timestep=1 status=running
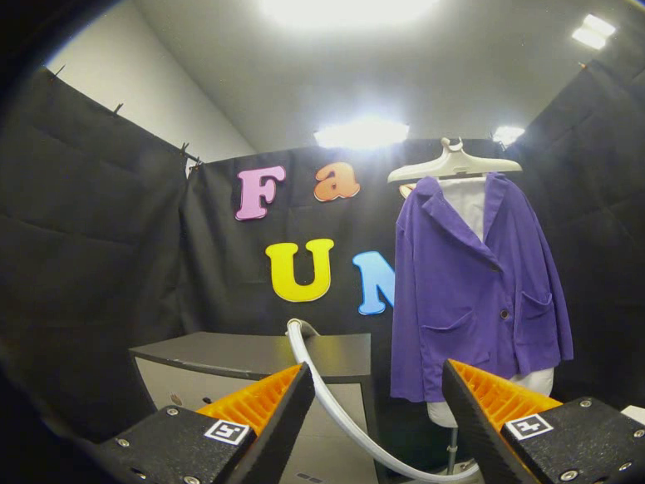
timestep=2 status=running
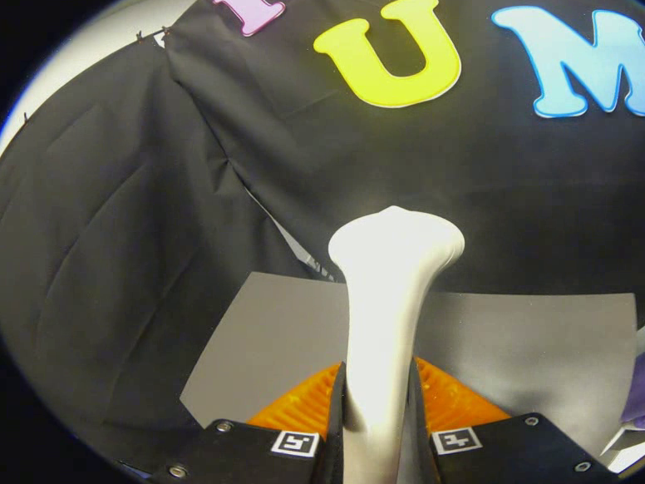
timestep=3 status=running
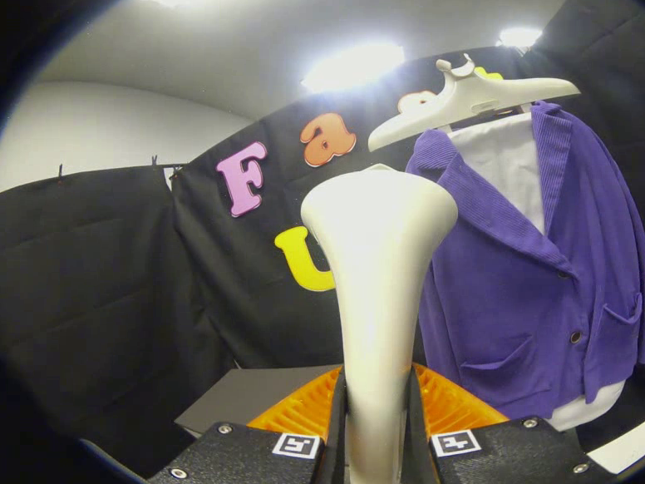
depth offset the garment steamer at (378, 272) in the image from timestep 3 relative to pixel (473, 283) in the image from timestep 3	-199 mm
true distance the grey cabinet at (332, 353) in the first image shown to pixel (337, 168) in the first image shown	1106 mm
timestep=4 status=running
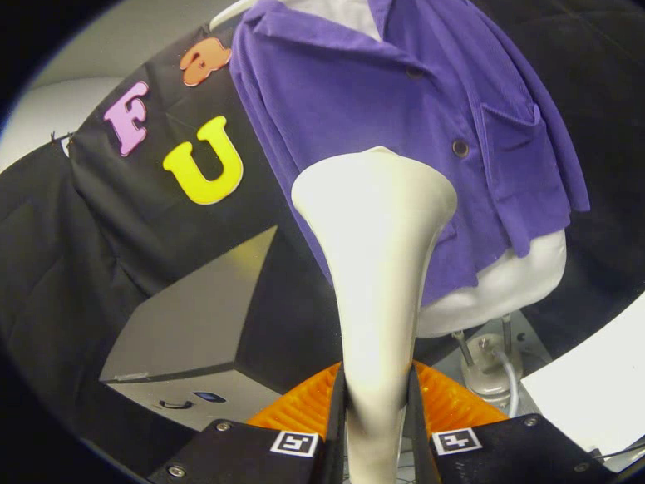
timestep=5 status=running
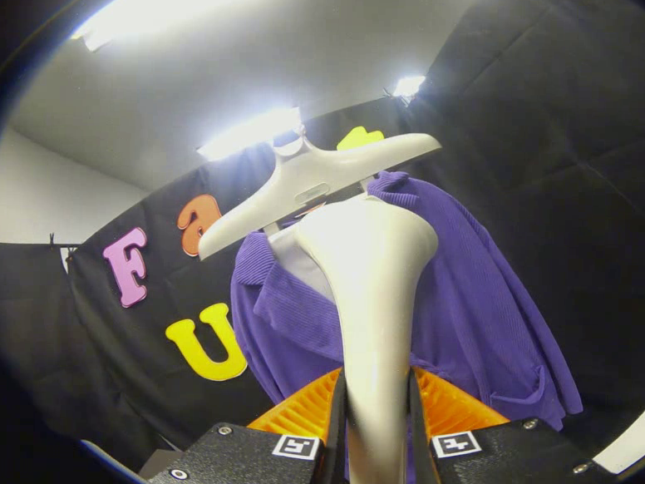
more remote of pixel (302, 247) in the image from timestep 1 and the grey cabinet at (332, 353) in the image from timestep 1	pixel (302, 247) in the image from timestep 1
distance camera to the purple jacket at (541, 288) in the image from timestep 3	277 mm
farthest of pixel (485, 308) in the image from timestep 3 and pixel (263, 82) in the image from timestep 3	pixel (263, 82) in the image from timestep 3
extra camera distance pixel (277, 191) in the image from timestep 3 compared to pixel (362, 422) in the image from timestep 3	969 mm
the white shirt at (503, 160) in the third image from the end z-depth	303 mm
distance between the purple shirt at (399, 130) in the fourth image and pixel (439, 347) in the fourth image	1130 mm
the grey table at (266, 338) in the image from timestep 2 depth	338 mm
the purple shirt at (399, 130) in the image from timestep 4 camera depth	295 mm
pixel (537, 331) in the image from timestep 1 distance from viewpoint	421 mm
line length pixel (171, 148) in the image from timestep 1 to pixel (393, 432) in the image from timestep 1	1910 mm
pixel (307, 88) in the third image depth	2925 mm
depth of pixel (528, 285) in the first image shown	459 mm
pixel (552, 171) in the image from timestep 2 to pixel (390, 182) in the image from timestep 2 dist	399 mm
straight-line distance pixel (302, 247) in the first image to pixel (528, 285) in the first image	940 mm
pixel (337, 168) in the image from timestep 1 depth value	1353 mm
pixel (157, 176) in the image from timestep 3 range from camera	1198 mm
